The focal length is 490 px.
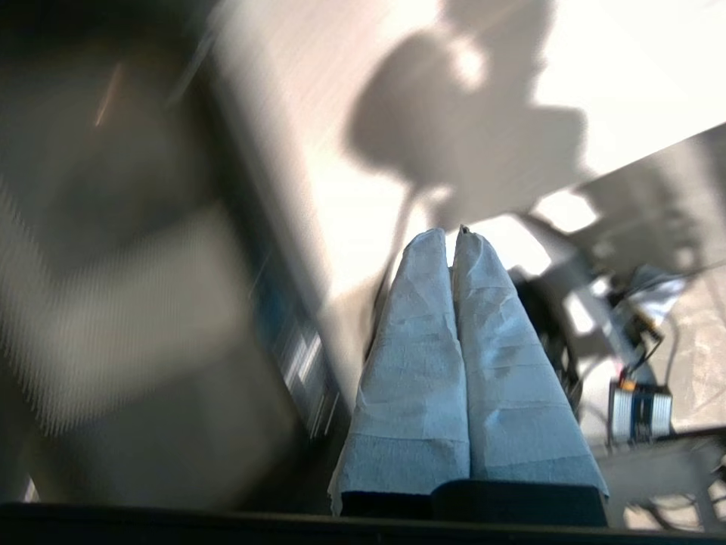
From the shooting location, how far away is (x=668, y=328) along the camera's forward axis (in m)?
0.945

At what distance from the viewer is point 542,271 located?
2.750ft

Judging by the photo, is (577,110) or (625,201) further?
(625,201)

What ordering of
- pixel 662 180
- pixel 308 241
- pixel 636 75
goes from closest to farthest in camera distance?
pixel 636 75
pixel 308 241
pixel 662 180

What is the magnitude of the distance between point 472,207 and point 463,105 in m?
0.068

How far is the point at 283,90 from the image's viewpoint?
0.366 m

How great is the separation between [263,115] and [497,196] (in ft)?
0.614

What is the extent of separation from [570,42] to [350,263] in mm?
216

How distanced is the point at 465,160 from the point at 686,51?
144mm

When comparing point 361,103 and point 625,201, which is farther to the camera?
point 625,201

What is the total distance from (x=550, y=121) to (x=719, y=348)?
896 mm

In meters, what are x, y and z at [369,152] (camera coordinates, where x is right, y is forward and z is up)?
(0.005, 0.354, 0.087)

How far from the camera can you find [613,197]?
2.997ft

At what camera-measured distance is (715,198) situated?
85.3cm

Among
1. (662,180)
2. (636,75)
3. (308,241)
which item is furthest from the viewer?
(662,180)

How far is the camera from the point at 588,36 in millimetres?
288

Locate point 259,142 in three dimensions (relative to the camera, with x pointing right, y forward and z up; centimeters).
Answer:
(-7.9, 38.4, 10.0)

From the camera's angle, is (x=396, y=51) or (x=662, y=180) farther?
(x=662, y=180)

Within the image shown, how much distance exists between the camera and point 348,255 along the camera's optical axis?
386mm

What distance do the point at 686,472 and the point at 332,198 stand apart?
34.7cm

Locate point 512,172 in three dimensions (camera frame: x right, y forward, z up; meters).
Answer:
(0.101, 0.321, 0.067)

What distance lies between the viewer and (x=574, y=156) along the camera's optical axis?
0.305 m

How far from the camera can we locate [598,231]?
943 mm
